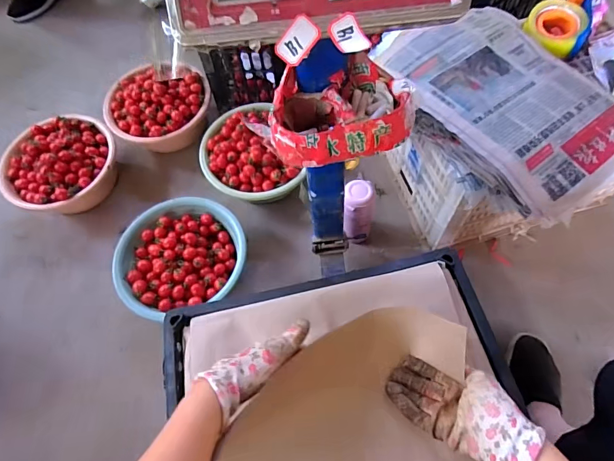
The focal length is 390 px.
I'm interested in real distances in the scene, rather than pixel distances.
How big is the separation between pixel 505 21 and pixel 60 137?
95.7 cm

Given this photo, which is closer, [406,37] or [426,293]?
[426,293]

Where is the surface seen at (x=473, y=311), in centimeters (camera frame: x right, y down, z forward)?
(21.8, 10.5, 50.2)

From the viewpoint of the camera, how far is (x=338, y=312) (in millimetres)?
519

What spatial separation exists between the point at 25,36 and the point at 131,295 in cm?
100.1

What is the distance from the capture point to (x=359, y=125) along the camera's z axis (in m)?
0.39

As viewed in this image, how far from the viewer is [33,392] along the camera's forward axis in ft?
2.58

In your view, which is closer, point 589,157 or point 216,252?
point 589,157

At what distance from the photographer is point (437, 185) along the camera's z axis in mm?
726

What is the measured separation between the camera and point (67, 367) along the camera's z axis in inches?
31.73

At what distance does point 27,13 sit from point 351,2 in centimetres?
140.7

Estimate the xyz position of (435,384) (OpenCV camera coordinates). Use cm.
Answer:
(15.0, 17.9, 45.0)

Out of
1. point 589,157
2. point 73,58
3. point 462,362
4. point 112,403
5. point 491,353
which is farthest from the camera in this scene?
point 73,58

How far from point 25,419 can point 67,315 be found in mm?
202

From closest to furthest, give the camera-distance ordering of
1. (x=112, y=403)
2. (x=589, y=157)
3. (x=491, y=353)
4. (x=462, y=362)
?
(x=462, y=362)
(x=491, y=353)
(x=589, y=157)
(x=112, y=403)

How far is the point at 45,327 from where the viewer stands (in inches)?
33.19

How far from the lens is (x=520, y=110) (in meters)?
0.58

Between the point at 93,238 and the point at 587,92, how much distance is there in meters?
1.01

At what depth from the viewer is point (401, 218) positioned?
887mm

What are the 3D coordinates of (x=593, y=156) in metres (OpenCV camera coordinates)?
(0.416, -0.107, 0.553)

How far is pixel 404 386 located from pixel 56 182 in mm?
821

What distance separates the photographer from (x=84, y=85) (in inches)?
47.40

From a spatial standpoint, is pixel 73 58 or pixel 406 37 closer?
pixel 406 37
